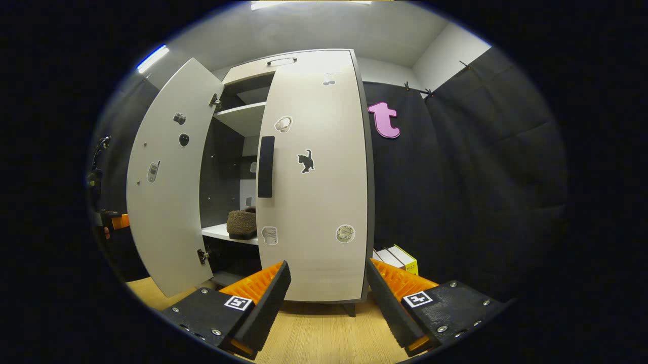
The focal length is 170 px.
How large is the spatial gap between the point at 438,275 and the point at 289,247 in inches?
43.40

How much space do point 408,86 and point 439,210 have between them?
1218 mm

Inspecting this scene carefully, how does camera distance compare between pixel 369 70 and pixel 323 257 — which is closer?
pixel 323 257

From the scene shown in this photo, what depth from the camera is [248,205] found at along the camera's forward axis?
0.715m

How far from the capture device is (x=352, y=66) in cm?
38.7

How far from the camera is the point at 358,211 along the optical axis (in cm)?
34.2

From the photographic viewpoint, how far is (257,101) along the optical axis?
0.669m

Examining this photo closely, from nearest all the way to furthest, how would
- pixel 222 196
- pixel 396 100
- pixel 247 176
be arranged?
1. pixel 222 196
2. pixel 247 176
3. pixel 396 100

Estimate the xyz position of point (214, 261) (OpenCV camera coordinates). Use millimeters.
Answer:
(-404, 311, 423)

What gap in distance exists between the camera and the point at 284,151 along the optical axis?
0.353m

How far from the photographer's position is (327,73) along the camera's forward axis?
384 millimetres

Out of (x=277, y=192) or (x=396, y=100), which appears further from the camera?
(x=396, y=100)

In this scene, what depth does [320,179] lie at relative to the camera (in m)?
0.347

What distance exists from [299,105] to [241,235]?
1.364 ft

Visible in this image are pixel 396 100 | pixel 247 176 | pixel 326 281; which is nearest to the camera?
pixel 326 281

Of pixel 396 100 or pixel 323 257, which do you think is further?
pixel 396 100

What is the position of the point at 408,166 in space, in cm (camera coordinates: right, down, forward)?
(53.8, -14.7, 93.7)

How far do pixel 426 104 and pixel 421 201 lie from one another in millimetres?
911

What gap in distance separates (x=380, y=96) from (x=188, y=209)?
137.3 centimetres

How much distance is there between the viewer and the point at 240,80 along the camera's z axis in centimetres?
46.3

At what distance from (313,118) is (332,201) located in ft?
0.758

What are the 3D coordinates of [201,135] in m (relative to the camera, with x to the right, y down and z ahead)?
(-0.426, -0.200, 0.408)

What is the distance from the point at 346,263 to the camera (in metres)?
0.332
